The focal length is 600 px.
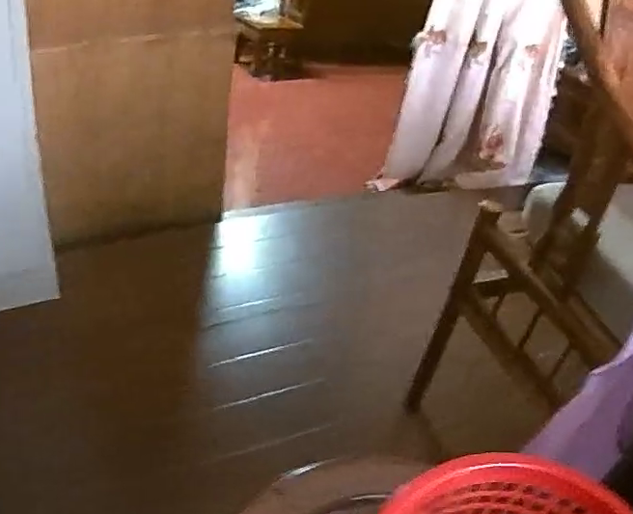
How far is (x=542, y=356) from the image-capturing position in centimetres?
81.9

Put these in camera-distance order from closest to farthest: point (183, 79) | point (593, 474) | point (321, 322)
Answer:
point (593, 474) < point (321, 322) < point (183, 79)

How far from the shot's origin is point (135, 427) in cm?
95.5

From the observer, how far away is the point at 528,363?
79.0 cm

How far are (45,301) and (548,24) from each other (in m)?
1.688

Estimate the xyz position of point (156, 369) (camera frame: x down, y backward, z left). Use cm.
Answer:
(20.9, -107.4, 30.0)

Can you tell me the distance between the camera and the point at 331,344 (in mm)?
1216

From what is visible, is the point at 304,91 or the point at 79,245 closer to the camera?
the point at 79,245

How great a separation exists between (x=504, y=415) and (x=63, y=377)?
862mm

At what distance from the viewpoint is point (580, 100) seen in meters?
1.775

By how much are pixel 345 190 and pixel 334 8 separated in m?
1.565

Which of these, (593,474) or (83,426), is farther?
(83,426)

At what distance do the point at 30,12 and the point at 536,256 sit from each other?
111.6cm

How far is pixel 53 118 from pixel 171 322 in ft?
1.888

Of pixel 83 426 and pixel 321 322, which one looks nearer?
pixel 83 426

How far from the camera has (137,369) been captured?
1.065m

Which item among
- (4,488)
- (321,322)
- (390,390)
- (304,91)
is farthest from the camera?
(304,91)

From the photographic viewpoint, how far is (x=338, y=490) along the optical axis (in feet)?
1.604

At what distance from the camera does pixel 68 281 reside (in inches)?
48.53

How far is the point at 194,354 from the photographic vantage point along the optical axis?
1126 millimetres

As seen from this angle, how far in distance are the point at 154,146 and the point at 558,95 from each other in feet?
4.306

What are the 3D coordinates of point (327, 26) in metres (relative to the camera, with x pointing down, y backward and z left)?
(-1.286, -3.138, -0.089)

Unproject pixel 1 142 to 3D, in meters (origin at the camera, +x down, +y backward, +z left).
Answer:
(-0.223, -0.933, 0.542)
